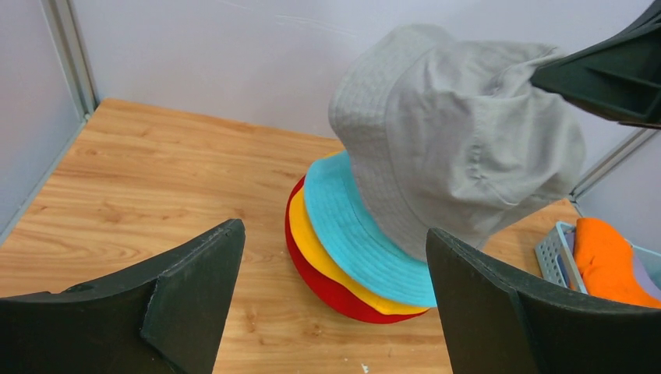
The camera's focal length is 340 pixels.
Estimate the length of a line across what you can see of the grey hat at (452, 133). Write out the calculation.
Physical size ≈ 17.3 cm
Edge pixels: (350, 158), (569, 106)
Apparent size = √((569 - 350)² + (158 - 106)²) = 225 px
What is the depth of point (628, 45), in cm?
23.6
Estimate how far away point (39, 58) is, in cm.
50.4
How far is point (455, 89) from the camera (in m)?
0.24
